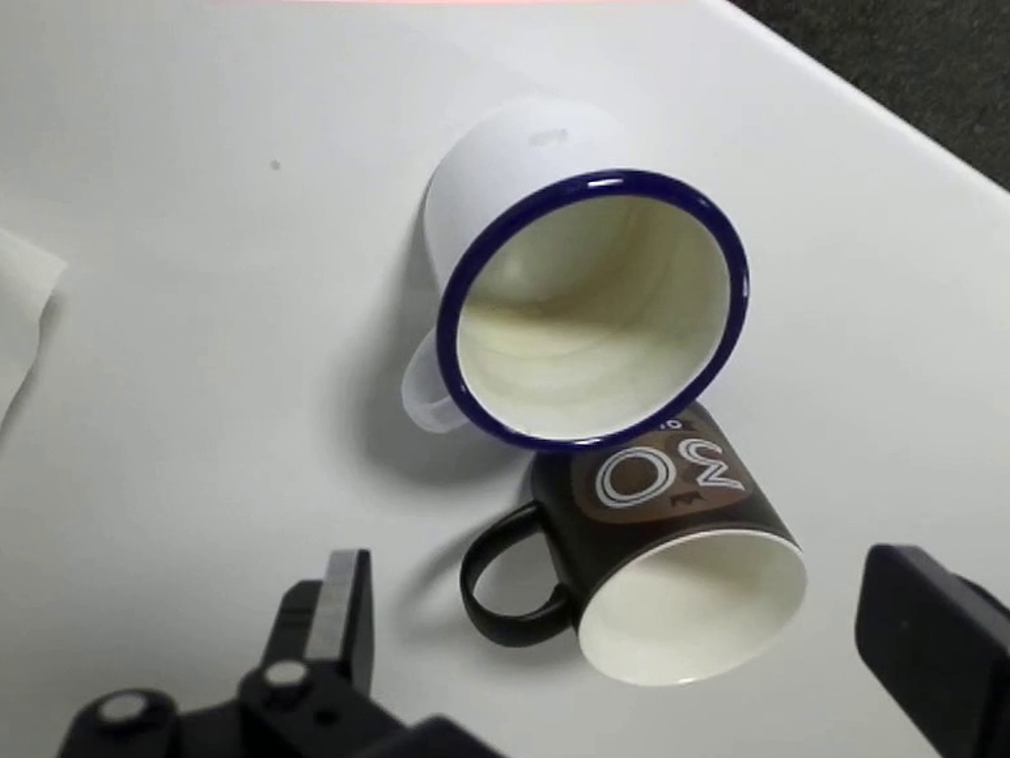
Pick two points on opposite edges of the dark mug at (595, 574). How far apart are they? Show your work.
Real span ~ 12.2 cm
Endpoints: (469, 615), (778, 516)
Span in the image = sqrt((778 - 469)**2 + (615 - 516)**2) = 324 px
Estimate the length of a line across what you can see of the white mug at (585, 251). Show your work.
Real span ~ 10.8 cm
Endpoints: (563, 448), (601, 111)
Span in the image = sqrt((601 - 563)**2 + (448 - 111)**2) = 339 px
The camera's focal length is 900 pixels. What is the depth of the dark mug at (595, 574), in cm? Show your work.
Distance from the camera = focal length * real span / span in the image = 900 * 12.2 / 324 = 33.9 cm
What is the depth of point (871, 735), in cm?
59.8
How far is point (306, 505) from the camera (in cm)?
39.3
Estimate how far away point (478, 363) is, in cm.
29.0
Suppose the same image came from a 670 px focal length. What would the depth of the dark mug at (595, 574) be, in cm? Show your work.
Distance from the camera = focal length * real span / span in the image = 670 * 12.2 / 324 = 25.2 cm
